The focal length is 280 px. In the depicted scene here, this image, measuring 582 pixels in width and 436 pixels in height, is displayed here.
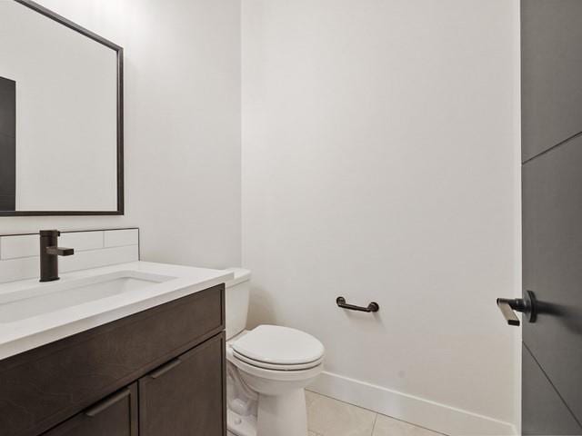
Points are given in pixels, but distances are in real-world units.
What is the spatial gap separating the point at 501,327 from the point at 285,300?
1130 millimetres

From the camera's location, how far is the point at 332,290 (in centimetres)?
168

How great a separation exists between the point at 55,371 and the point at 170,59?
1413 mm

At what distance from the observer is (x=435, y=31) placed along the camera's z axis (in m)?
1.40

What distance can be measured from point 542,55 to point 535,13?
0.15 metres

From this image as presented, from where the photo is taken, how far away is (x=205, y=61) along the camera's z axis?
5.43 feet

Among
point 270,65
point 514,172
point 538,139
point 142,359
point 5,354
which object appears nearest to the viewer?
point 5,354

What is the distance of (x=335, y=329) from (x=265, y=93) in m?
1.55

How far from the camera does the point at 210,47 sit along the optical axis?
66.6 inches

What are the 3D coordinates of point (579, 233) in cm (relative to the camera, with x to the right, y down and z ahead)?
(39, 2, 38)

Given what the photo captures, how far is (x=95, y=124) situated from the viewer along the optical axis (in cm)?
112

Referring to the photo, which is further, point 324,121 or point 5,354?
point 324,121

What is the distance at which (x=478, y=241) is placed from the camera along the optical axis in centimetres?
134

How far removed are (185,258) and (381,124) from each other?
1.27m

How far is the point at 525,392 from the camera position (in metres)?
0.77

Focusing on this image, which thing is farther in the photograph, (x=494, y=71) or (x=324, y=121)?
(x=324, y=121)

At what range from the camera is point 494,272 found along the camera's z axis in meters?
1.31

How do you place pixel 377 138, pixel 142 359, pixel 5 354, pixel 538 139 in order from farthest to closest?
pixel 377 138 → pixel 142 359 → pixel 538 139 → pixel 5 354

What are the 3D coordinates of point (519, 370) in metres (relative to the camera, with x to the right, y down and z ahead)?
(0.97, 0.64, 1.20)

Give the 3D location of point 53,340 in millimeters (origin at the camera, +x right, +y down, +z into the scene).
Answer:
(-434, 223, 520)

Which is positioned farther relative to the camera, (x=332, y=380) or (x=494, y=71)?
(x=332, y=380)

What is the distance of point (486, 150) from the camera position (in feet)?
4.32

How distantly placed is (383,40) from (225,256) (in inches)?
60.1
